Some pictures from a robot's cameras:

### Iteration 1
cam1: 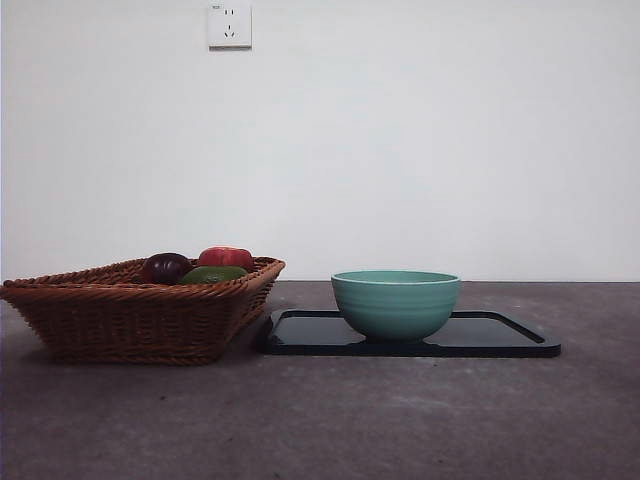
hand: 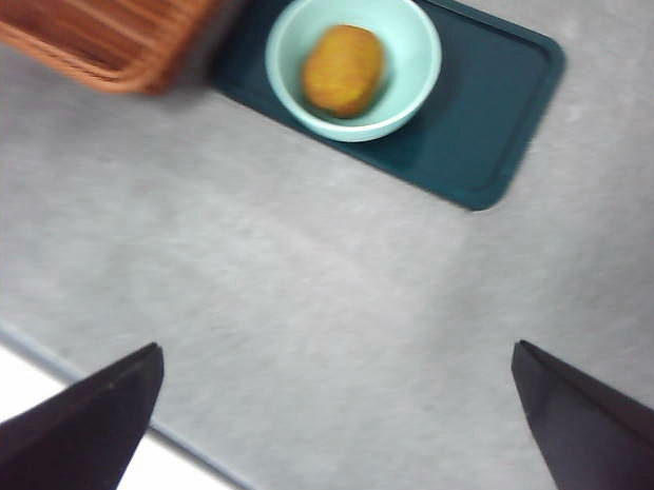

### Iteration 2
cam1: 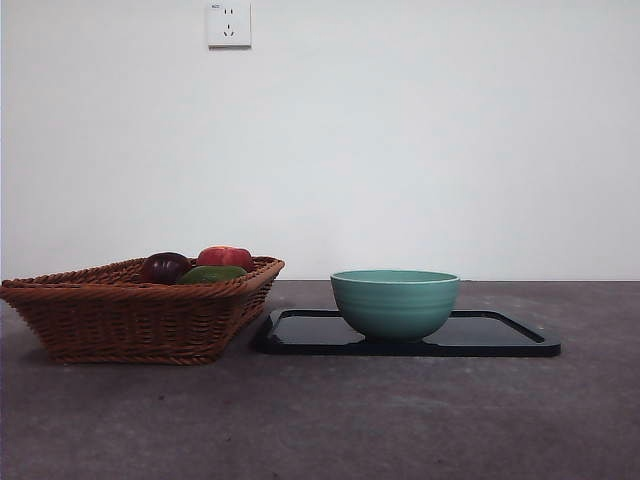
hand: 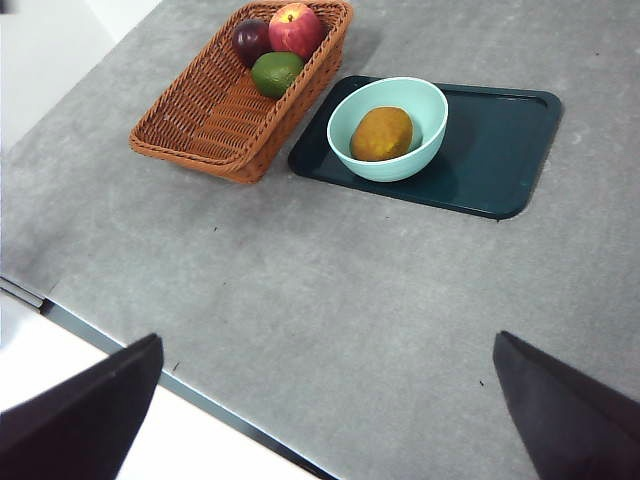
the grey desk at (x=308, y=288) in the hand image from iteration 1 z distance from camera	0.363 m.
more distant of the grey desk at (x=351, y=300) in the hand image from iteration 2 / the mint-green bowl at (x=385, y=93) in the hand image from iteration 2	The mint-green bowl.
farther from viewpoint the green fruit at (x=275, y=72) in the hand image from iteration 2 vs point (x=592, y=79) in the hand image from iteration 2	The green fruit at (x=275, y=72) in the hand image from iteration 2.
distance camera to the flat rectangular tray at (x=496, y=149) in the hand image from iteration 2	0.456 m.
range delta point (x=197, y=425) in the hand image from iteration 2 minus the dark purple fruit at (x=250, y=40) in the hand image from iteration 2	-0.199 m.
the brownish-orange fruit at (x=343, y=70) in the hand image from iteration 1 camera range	0.352 m.
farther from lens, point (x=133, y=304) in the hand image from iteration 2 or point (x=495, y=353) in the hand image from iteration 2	Point (x=133, y=304) in the hand image from iteration 2.
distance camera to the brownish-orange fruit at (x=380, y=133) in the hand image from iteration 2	0.452 m.
